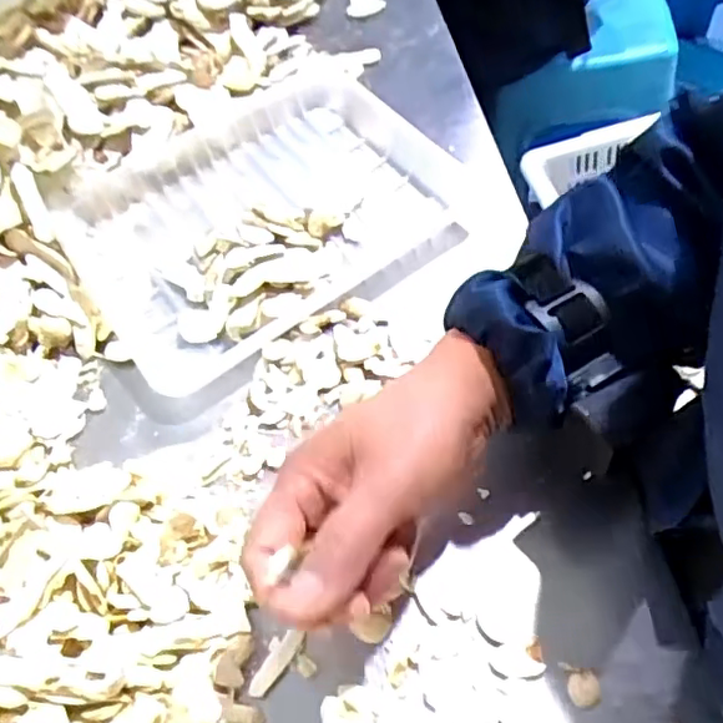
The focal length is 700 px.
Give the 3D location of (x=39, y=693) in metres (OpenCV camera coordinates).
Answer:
(-0.142, 0.146, 0.308)

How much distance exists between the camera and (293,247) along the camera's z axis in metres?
0.475

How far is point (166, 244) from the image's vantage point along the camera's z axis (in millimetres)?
515

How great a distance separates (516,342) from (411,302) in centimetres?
17.2

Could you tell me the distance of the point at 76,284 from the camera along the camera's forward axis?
49.7cm

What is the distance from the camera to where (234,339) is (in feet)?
1.508

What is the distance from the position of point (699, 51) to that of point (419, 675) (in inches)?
70.51

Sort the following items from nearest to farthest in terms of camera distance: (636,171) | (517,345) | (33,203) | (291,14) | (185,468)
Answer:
(517,345)
(636,171)
(185,468)
(33,203)
(291,14)

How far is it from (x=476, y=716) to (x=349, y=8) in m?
0.618

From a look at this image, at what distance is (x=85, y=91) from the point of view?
527 millimetres

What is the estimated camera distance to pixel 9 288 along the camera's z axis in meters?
0.480

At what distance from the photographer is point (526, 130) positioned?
3.136 feet

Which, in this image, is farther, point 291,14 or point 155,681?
point 291,14

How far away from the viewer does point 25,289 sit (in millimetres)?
485

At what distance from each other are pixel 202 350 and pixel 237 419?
0.061 metres

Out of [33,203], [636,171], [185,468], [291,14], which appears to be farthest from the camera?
[291,14]

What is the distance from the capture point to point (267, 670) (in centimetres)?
34.2

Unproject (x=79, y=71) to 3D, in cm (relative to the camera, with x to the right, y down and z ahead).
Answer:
(-21.9, -22.5, 54.4)

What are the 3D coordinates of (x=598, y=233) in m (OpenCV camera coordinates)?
(0.116, -0.062, 0.341)

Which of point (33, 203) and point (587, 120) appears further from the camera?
point (587, 120)

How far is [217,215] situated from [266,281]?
86 millimetres

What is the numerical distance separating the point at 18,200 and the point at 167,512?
0.824 feet

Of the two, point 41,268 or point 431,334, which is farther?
point 41,268
